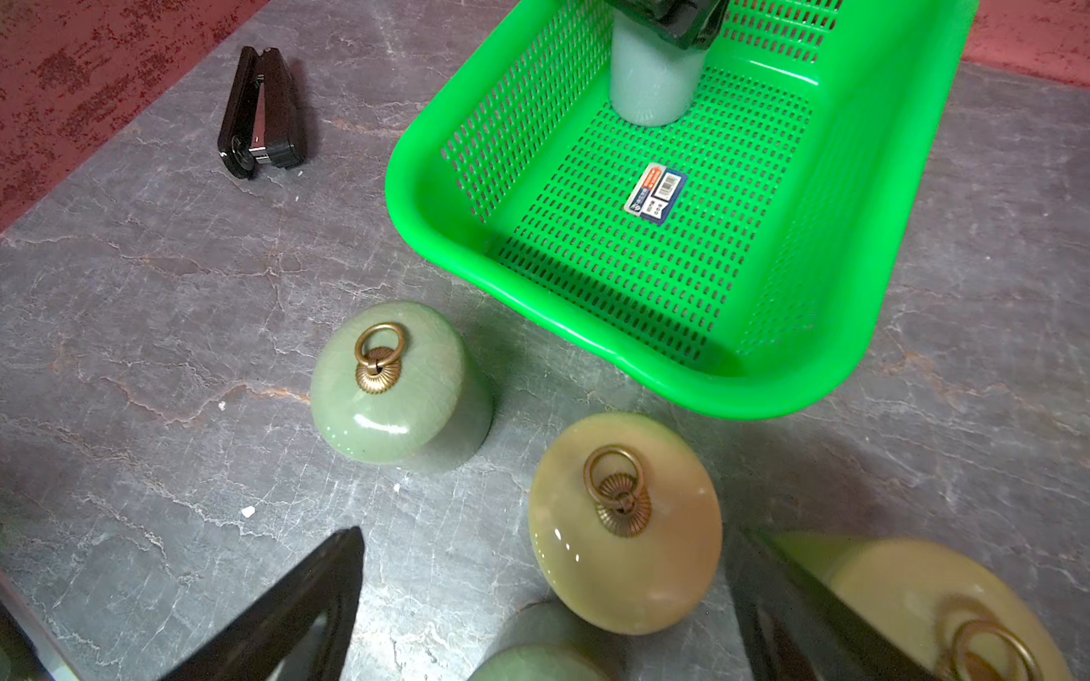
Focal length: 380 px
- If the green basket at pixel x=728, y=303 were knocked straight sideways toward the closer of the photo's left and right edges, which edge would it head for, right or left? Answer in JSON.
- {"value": "right"}
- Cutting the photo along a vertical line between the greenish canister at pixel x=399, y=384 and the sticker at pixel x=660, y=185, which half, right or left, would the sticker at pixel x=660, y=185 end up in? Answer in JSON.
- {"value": "right"}
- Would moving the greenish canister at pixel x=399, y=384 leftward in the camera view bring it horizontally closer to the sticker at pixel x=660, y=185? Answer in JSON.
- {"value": "no"}
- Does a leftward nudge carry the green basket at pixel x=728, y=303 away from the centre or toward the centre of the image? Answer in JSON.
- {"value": "toward the centre"}
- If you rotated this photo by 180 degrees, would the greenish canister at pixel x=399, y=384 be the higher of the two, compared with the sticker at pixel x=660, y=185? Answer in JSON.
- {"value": "yes"}
